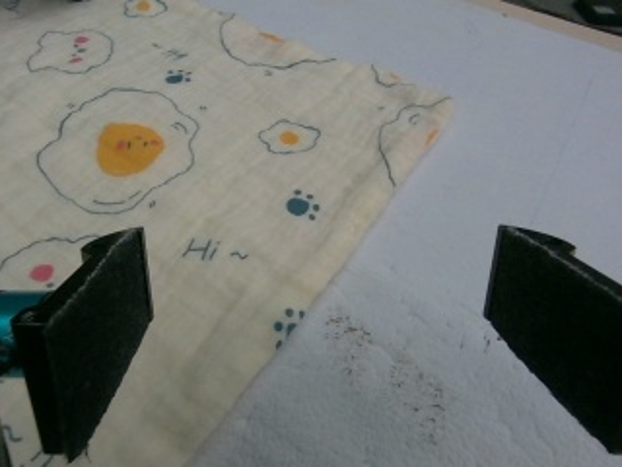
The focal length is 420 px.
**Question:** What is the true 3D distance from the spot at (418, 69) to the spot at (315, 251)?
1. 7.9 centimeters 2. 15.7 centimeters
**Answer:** 2.

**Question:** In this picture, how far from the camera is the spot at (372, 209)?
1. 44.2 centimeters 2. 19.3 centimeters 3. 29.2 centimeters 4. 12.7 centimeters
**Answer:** 2.

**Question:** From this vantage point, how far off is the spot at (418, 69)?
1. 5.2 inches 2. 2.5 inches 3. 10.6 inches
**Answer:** 3.

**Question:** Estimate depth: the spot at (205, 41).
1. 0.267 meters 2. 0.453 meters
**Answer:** 1.

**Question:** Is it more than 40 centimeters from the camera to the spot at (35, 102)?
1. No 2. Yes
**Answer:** 1.

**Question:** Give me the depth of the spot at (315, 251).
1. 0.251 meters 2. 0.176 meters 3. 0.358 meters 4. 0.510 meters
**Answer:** 2.

